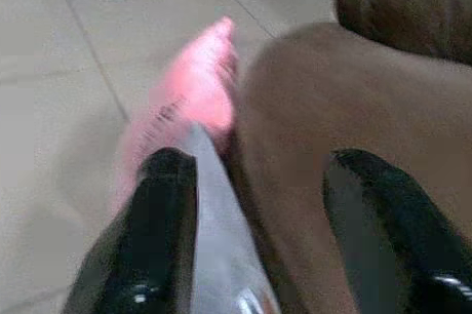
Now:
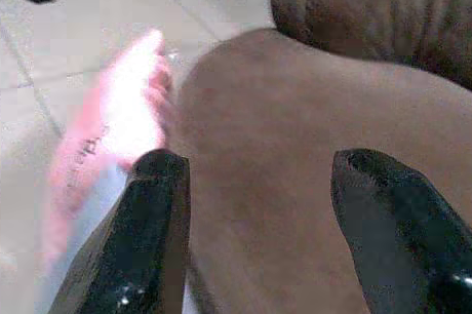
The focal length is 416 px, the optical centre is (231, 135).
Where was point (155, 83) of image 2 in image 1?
[224, 64]
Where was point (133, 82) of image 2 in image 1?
[206, 61]
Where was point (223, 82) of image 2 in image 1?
[289, 66]
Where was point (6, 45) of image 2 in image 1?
[79, 31]
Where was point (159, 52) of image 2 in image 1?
[228, 38]
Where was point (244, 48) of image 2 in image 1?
[308, 38]
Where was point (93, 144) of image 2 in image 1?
[170, 111]
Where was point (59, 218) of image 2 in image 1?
[128, 180]
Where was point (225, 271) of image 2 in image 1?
[287, 225]
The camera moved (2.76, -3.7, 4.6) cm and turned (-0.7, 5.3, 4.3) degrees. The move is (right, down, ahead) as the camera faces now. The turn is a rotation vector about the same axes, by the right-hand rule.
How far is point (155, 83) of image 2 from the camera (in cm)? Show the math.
In image 1: (224, 64)
Lens distortion: small
Without the rotation = (224, 64) rotated by (0.7, -5.3, -4.3) degrees = (180, 60)
Disparity in x = 180 - 155 = 25 px
Pixels from centre = 180 - 231 = -51 px
Depth = (focal length · move right - pixels from centre · move ahead) / disparity = (416 · 2.76 - (-51) · 4.6) / 25 = (1148.16 - (-234.6)) / 25 = 1382.76 / 25 = 55.3 cm
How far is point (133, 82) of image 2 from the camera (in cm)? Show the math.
In image 1: (206, 61)
Lens distortion: small
Without the rotation = (206, 61) rotated by (0.7, -5.3, -4.3) degrees = (161, 59)
Disparity in x = 161 - 133 = 28 px
Pixels from centre = 161 - 231 = -70 px
Depth = (focal length · move right - pixels from centre · move ahead) / disparity = (416 · 2.76 - (-70) · 4.6) / 28 = (1148.16 - (-322)) / 28 = 1470.16 / 28 = 52.5 cm
